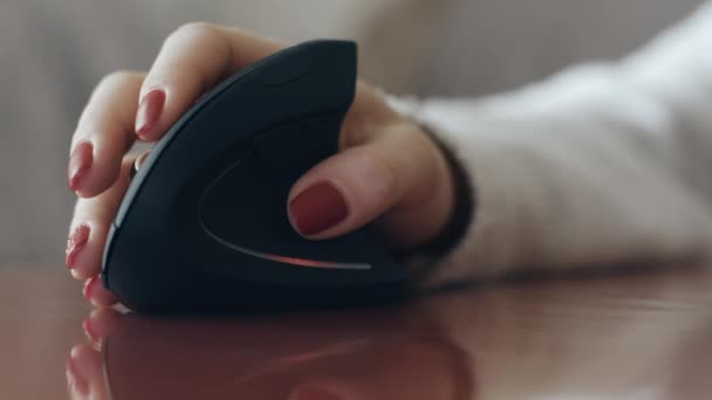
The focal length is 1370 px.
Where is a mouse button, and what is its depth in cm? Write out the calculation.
Location: (285, 69)
Opposite edges: (257, 78), (313, 60)
Size in pixels = √((313 - 257)² + (78 - 60)²) = 59 px
Real size ≈ 1.5 cm
Distance = focal length × real size / size in pixels = 1370 × 1.5 / 59 = 34.8 cm
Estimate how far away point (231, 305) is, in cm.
35.3
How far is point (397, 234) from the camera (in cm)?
43.6
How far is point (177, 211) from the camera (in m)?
0.34
